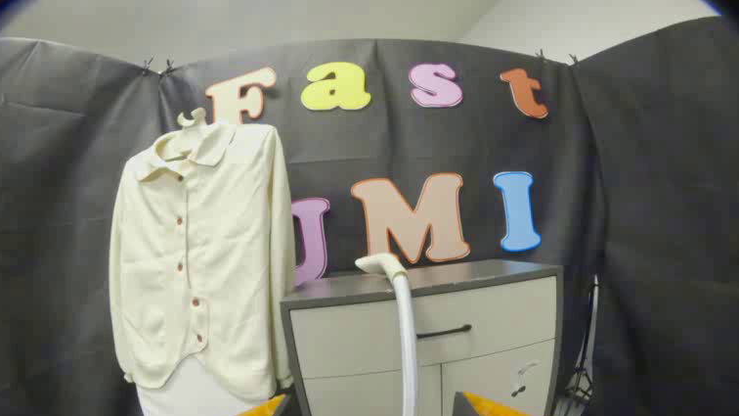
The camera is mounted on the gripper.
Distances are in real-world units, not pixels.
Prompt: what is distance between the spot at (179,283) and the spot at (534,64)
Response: Roughly 1.512m in a straight line.

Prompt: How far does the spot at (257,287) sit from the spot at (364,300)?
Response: Around 0.190m.

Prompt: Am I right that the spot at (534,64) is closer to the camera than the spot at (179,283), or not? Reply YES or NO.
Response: NO

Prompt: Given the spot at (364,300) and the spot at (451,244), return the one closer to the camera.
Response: The spot at (364,300), by the look of it.

